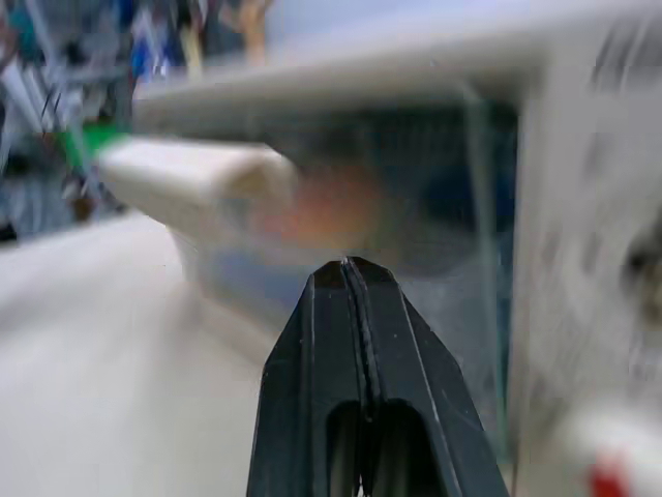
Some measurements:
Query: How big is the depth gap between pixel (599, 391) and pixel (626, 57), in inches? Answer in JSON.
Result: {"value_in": 1.2}
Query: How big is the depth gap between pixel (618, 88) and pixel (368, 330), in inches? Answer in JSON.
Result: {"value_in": 0.8}
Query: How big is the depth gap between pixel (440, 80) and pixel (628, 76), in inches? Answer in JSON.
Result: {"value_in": 1.0}
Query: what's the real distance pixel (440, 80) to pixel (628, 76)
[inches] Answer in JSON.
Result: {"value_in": 1.6}
